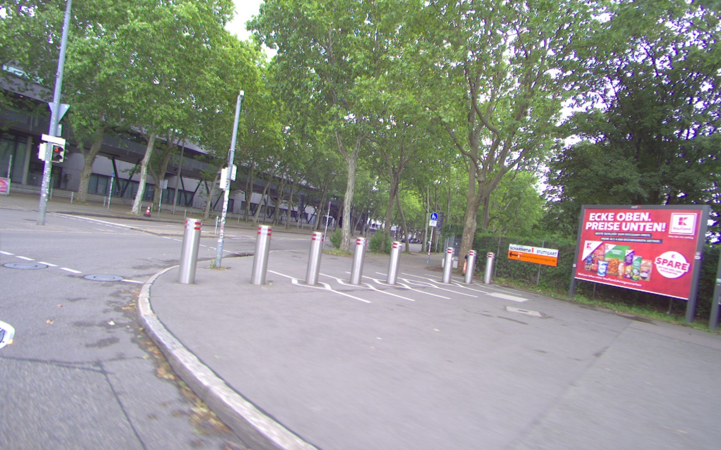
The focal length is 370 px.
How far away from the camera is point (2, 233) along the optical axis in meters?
10.9

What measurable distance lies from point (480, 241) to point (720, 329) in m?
12.6

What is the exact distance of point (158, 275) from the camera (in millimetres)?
8437

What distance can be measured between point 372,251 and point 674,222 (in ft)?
64.5

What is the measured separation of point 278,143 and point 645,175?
30321mm

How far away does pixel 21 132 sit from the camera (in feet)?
113

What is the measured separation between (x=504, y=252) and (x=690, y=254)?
8268 millimetres

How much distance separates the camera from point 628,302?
13.6 meters

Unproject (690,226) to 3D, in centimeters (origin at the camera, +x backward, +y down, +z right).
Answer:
(-1109, -25, 983)

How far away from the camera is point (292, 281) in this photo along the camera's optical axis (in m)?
9.65

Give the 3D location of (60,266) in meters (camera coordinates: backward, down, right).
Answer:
(-7.81, 0.64, -6.36)

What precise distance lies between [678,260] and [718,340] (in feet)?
10.1

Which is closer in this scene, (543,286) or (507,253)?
(543,286)

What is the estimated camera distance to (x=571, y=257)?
15.6 meters

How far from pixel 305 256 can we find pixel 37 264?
1050 cm

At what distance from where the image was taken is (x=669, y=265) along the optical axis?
1144 cm

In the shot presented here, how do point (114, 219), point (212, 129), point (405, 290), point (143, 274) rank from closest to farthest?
point (143, 274) → point (405, 290) → point (114, 219) → point (212, 129)

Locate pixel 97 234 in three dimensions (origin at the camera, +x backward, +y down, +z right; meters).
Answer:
(-14.17, -0.02, -10.14)

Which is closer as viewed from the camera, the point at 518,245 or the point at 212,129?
the point at 518,245

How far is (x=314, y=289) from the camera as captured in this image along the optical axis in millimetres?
8820

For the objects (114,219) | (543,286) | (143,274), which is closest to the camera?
(143,274)

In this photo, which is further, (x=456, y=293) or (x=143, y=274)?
(x=456, y=293)

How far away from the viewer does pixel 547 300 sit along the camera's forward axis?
12534 millimetres
